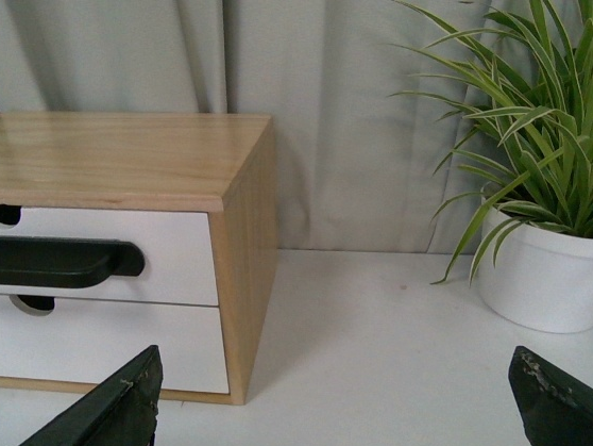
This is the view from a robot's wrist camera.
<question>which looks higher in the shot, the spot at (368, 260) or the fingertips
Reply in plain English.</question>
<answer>In the shot, the spot at (368, 260) appears higher than the fingertips.</answer>
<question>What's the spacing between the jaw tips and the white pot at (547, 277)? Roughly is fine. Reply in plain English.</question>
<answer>Looks like 17 inches.</answer>
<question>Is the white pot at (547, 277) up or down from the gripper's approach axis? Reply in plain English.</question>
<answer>Move the gripper down.</answer>
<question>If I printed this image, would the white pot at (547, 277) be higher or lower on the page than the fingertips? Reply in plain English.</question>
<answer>The white pot at (547, 277) is higher in the image.</answer>
